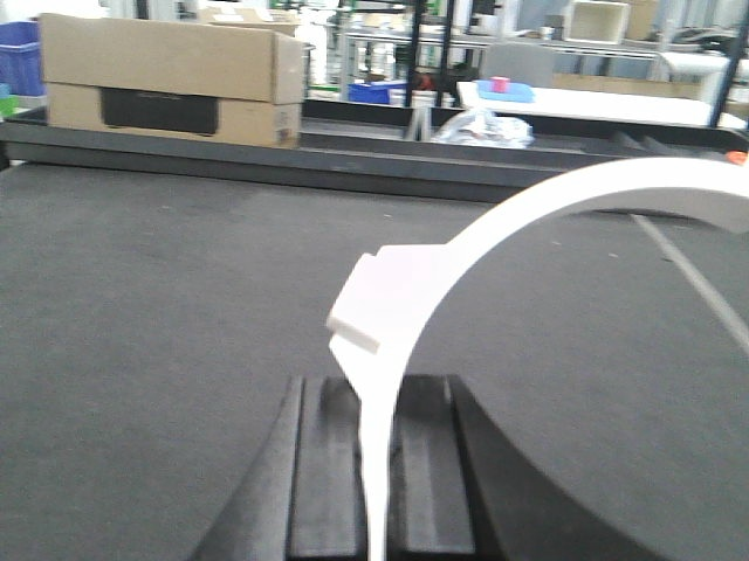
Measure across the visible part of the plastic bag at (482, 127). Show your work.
Actual span ~ 27.5 cm
Edge pixels: (443, 125), (531, 130)
Span in pixels = sqrt((531 - 443)**2 + (130 - 125)**2) = 88 px
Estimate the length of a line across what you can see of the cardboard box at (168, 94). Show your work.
Actual span ~ 21.3 cm
Edge pixels: (165, 136), (174, 24)
Span in pixels = sqrt((174 - 165)**2 + (136 - 24)**2) = 112 px
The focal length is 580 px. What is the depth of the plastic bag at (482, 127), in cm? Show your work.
Distance = focal length * actual span / span in pixels = 580 * 27.5 / 88 = 181.2 cm
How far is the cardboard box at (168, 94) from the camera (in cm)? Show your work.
Distance = focal length * actual span / span in pixels = 580 * 21.3 / 112 = 110.3 cm
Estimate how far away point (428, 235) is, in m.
0.992
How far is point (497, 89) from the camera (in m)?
2.483
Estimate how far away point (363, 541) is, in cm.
7.6
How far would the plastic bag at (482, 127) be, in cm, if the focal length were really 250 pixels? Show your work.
Distance = focal length * actual span / span in pixels = 250 * 27.5 / 88 = 78.1 cm
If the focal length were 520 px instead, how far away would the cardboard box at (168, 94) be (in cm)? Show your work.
Distance = focal length * actual span / span in pixels = 520 * 21.3 / 112 = 98.9 cm
